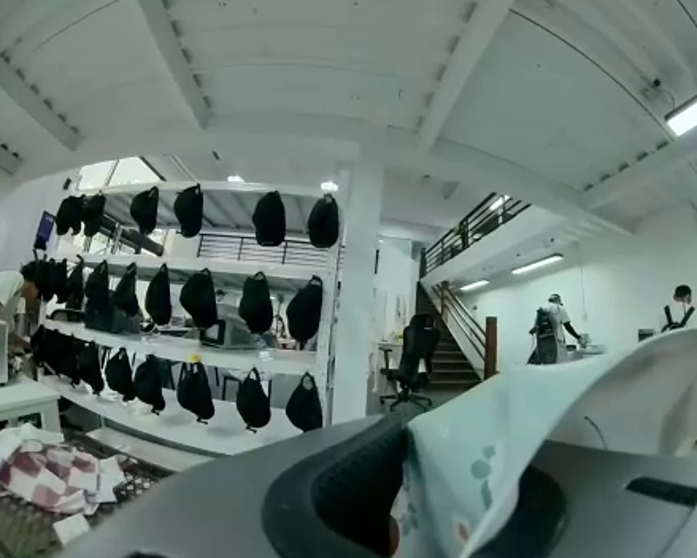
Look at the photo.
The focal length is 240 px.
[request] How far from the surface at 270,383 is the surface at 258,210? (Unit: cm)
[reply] 176.6
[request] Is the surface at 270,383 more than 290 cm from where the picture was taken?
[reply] No.
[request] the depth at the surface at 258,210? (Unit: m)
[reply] 1.069
